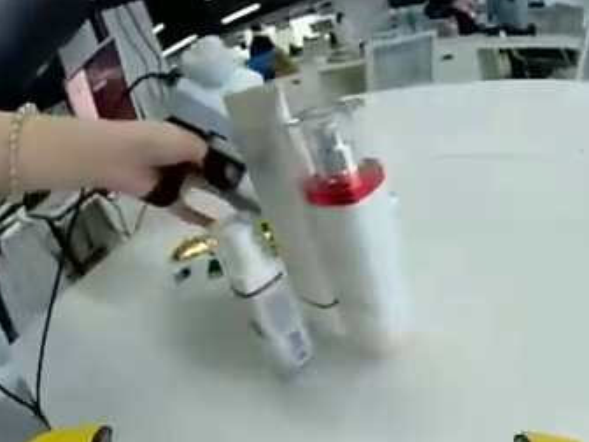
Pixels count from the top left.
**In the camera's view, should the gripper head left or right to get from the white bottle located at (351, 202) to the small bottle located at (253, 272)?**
Left.

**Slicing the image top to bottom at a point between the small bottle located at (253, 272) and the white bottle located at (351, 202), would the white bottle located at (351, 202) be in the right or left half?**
Right.

